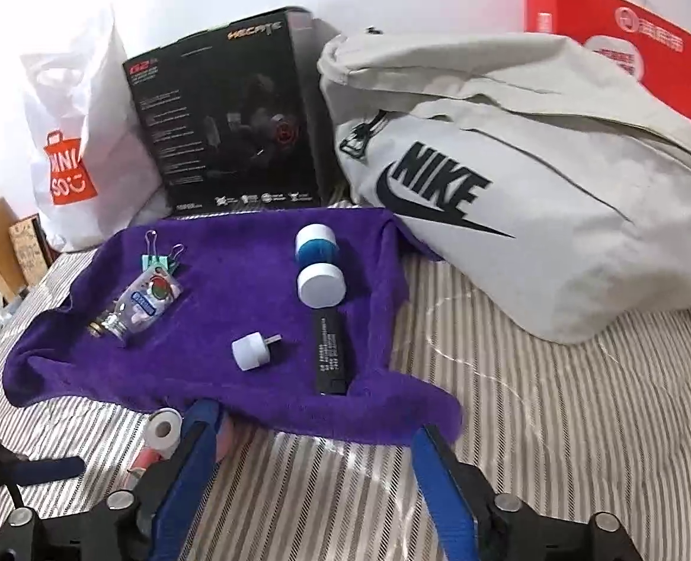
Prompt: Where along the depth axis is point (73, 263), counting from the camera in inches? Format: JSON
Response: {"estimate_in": 17.0}

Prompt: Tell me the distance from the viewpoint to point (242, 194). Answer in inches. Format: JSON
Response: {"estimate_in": 16.8}

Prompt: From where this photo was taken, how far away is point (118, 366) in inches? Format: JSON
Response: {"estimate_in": 10.4}

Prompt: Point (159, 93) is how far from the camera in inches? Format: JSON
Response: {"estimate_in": 13.6}

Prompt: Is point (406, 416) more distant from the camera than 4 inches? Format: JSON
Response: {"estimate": true}

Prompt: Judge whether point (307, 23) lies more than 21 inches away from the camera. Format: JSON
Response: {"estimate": false}

